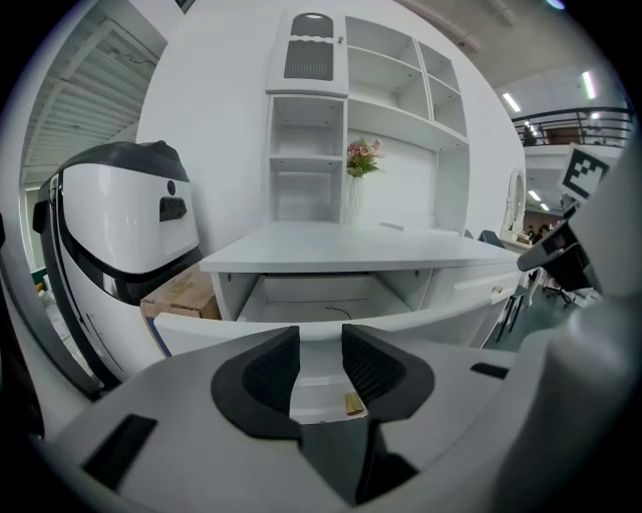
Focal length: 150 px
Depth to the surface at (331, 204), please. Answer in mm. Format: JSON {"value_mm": 702}
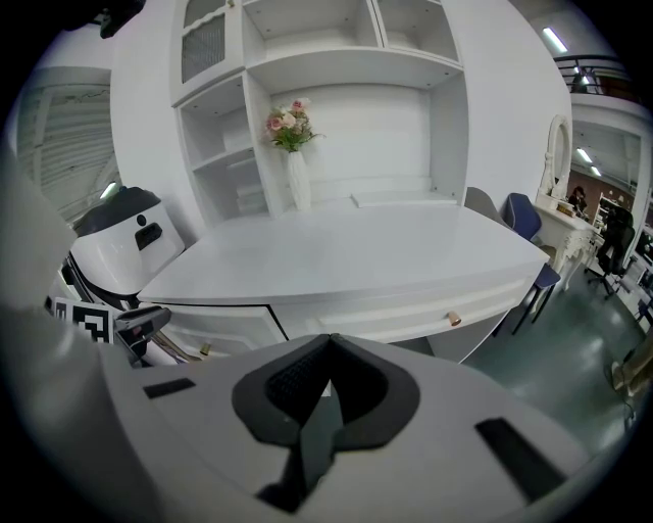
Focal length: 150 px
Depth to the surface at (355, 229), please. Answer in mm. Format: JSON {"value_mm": 351}
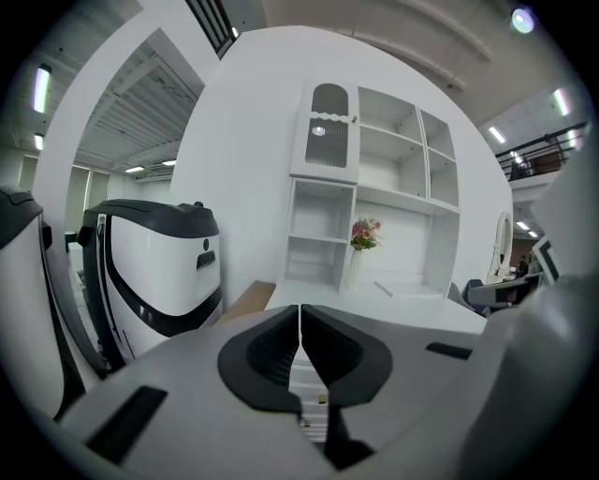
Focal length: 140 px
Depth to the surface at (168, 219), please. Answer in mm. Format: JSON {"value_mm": 371}
